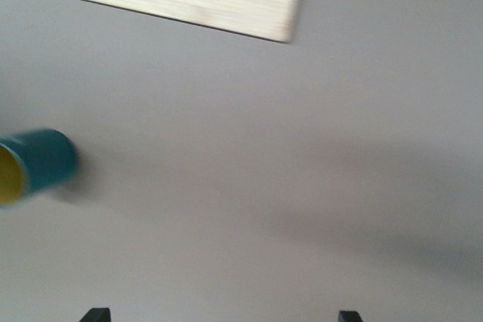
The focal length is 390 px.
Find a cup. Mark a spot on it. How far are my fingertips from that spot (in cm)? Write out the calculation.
Where the fingertips would meet: pixel (229, 318), depth: about 16.4 cm
Cup: pixel (5, 168), depth: about 47.3 cm
Forward = object depth - fingertip depth = 47.3 - 16.4 = 30.9 cm
Right of the fingertips: about -29.8 cm
Down from the fingertips: about -7.1 cm
Total distance = sqrt(forward^2 + right^2 + down^2) = sqrt(30.9^2 + (-29.8)^2 + (-7.1)^2) = 43.5 cm
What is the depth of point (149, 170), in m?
0.50
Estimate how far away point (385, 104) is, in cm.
42.5
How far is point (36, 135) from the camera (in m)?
0.47
